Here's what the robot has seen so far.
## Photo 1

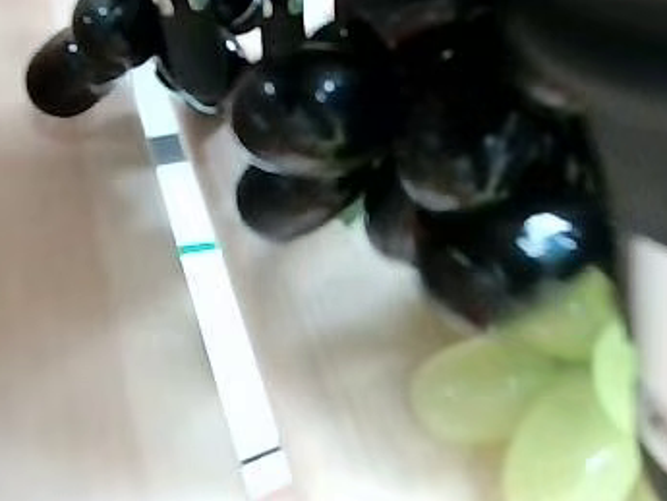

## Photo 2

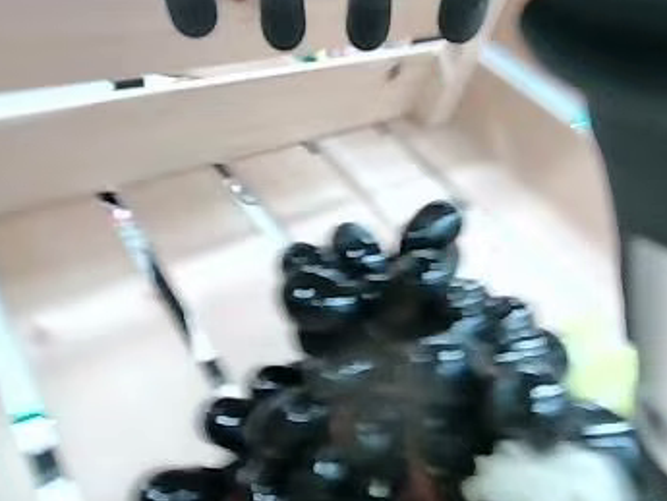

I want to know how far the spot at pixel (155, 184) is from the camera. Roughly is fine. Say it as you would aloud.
Thirty-two centimetres.
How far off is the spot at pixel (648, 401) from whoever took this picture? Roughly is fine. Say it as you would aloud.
Nine centimetres.
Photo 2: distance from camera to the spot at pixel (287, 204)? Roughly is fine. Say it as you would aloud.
Thirty-three centimetres.
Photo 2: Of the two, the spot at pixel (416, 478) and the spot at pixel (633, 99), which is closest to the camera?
The spot at pixel (633, 99).
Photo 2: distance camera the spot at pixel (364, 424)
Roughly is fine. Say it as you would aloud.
Fifteen centimetres.
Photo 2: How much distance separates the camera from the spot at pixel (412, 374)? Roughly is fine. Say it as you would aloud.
Fourteen centimetres.
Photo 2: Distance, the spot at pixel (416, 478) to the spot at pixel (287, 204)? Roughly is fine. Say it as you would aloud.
Twenty-one centimetres.
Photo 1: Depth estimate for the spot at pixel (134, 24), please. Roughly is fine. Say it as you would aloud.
Fourteen centimetres.
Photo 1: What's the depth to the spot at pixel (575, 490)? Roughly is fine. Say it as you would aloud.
Twelve centimetres.
